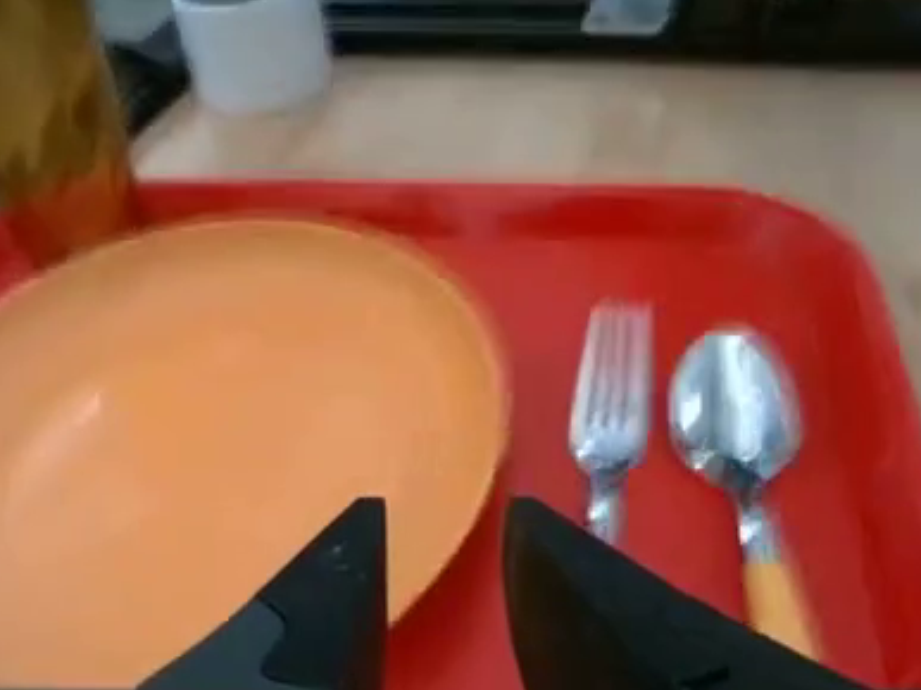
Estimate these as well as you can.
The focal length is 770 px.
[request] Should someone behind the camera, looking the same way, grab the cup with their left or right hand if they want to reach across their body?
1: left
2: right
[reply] 2
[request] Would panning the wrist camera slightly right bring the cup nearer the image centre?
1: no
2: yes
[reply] 1
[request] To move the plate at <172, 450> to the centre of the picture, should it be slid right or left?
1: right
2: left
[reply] 1
